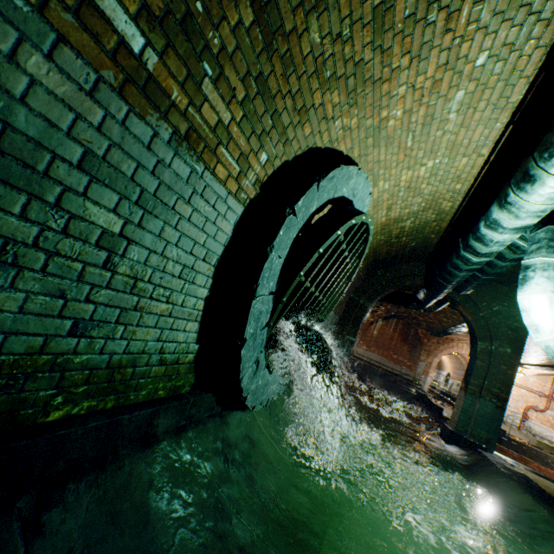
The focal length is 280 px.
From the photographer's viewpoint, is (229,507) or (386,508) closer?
(229,507)

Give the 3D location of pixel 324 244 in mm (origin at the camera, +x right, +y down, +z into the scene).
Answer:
(480, -330, 2818)

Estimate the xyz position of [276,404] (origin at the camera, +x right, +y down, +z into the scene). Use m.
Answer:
(-0.01, 1.92, 4.16)

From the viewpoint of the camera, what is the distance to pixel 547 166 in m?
2.62

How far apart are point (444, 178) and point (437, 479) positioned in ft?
17.7

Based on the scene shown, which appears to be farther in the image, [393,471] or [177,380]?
[393,471]

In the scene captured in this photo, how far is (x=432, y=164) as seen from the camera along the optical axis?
13.7 ft

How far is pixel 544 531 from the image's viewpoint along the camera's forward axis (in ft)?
12.5

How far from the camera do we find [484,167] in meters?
4.02

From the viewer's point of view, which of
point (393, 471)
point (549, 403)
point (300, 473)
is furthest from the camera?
point (549, 403)

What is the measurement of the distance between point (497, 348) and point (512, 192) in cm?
615

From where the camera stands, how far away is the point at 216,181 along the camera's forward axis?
191cm

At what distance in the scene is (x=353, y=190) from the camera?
3.54m

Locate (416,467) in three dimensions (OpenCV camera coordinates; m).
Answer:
(2.68, 3.64, 5.30)

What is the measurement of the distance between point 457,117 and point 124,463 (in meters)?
4.68

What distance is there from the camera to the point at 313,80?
225cm

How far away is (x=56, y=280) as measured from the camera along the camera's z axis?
1240 mm

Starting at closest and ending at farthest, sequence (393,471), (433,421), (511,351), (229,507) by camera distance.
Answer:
1. (229,507)
2. (393,471)
3. (511,351)
4. (433,421)

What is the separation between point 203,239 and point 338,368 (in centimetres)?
790

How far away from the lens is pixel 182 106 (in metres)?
1.48

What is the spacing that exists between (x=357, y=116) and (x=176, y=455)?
11.5 ft

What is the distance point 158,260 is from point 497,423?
933 cm

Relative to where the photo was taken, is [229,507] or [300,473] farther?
[300,473]
